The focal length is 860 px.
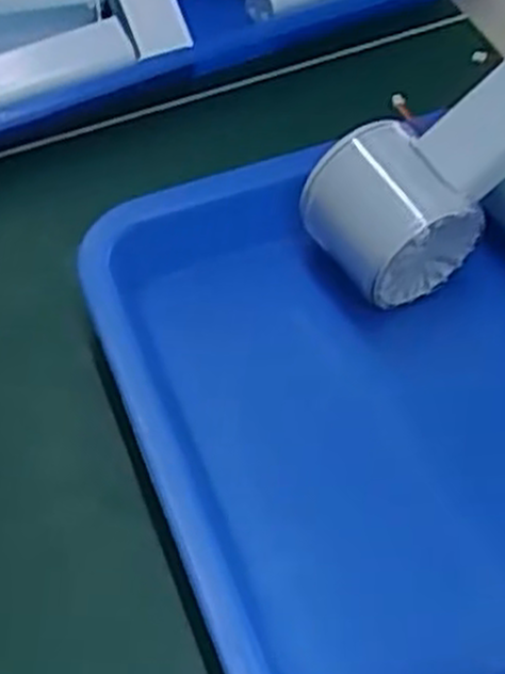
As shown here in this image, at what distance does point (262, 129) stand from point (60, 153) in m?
0.11

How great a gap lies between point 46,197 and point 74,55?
0.07m

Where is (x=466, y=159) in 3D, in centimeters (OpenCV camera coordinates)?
(8.3, -6.8, 36.5)

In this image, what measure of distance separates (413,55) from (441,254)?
0.616ft

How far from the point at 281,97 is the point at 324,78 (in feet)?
0.09

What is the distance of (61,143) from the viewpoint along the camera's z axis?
458 mm

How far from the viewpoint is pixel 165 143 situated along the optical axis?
0.48 metres

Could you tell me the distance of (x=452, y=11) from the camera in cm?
52.0

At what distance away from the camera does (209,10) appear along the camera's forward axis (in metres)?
0.54

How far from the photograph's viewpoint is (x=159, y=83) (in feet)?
1.53

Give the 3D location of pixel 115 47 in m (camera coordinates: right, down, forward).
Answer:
(-0.072, -0.145, 0.461)

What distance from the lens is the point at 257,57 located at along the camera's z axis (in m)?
0.48

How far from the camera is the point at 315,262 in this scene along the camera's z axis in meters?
0.41

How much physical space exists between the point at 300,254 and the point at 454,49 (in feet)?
0.62

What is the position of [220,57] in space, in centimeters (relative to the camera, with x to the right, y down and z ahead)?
(-1.9, -14.3, 47.5)

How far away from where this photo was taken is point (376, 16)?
502 millimetres

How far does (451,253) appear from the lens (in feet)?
1.24
